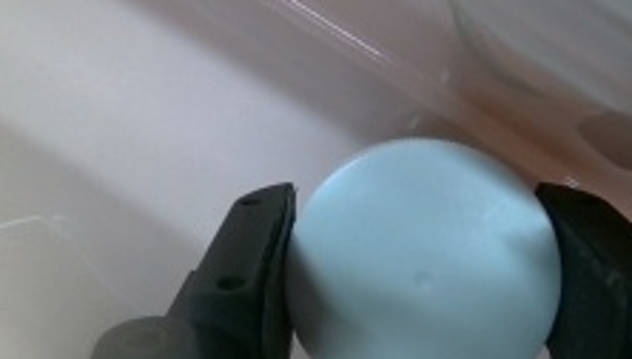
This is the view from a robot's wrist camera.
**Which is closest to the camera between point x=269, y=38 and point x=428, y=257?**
point x=428, y=257

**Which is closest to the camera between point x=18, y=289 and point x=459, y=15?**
point x=459, y=15

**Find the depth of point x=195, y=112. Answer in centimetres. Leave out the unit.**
16.6

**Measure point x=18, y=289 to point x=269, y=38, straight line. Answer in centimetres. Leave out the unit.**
9.9

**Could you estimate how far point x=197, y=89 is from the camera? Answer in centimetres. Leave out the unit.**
16.5

